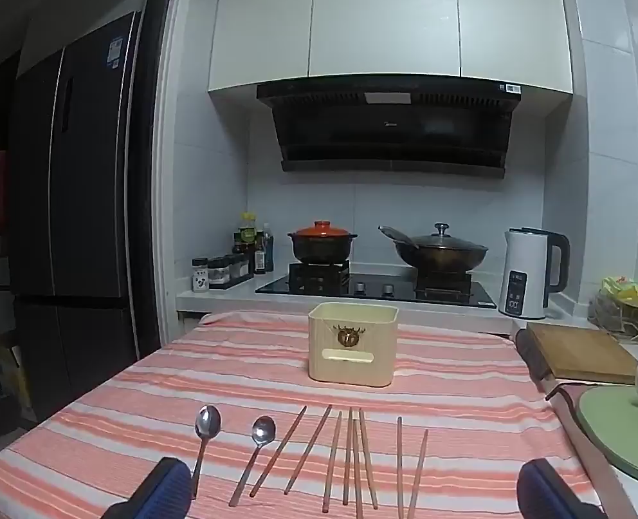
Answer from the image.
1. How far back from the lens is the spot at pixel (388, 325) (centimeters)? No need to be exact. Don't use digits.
sixty-eight centimetres
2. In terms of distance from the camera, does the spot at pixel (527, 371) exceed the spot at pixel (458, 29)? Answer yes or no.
no
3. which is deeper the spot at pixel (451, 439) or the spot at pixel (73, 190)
the spot at pixel (73, 190)
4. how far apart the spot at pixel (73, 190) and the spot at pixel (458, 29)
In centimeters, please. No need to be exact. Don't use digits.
one hundred forty-four centimetres
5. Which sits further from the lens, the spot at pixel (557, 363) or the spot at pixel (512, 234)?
the spot at pixel (512, 234)
